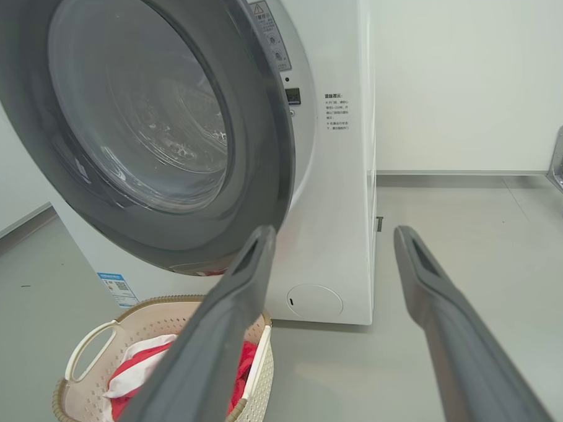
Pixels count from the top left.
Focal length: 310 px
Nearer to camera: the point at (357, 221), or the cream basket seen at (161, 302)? The point at (357, 221) is closer to the camera.
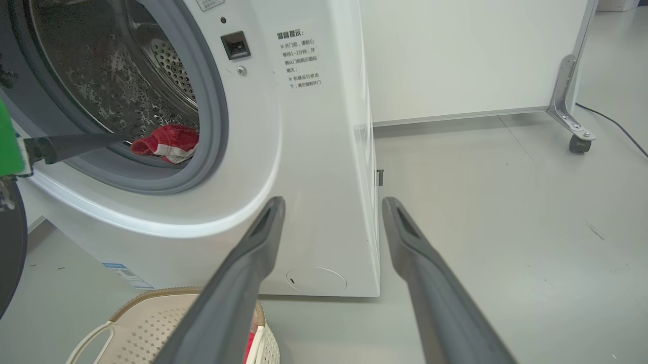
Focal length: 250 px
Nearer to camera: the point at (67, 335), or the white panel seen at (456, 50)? The point at (67, 335) is closer to the camera.
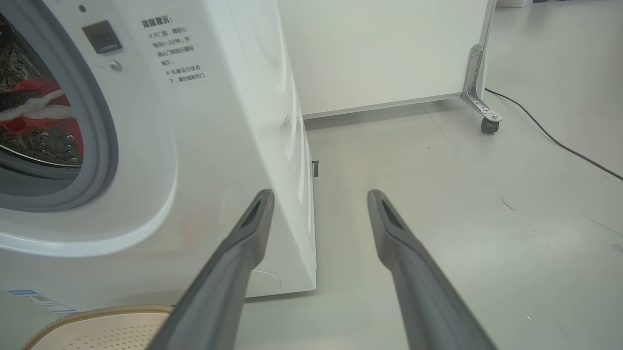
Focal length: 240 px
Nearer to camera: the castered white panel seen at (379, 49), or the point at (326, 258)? The point at (326, 258) is closer to the camera.
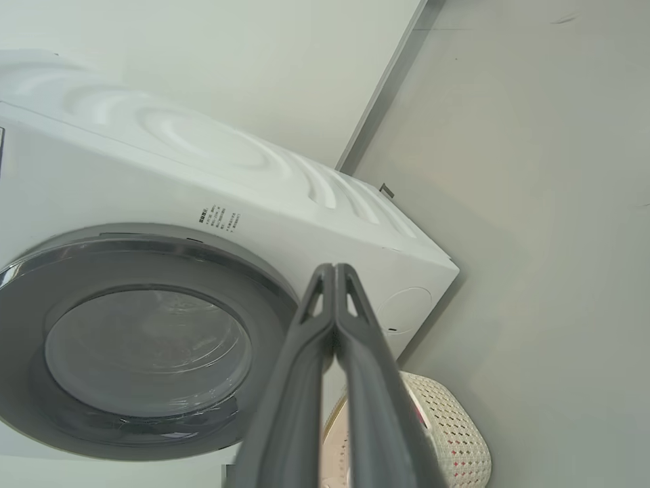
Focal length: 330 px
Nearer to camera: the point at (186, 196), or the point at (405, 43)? The point at (186, 196) is closer to the camera.
